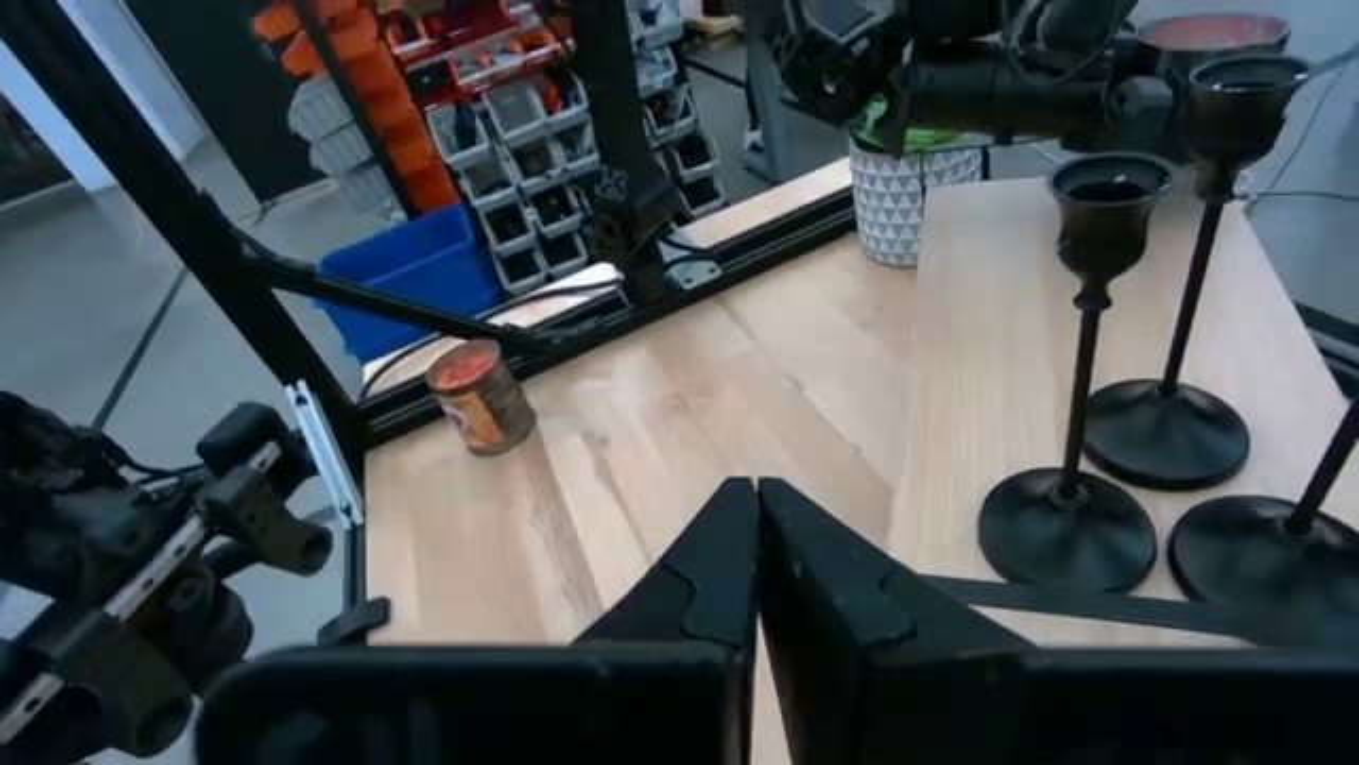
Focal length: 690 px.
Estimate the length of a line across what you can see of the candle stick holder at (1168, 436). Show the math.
Physical span: about 17.3 cm
Edge pixels: (1160, 487), (1225, 60)
Span in pixels = sqrt((1225 - 1160)^2 + (487 - 60)^2) = 432 px
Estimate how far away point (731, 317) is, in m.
0.783
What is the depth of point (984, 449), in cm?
35.5
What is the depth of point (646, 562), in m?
0.549
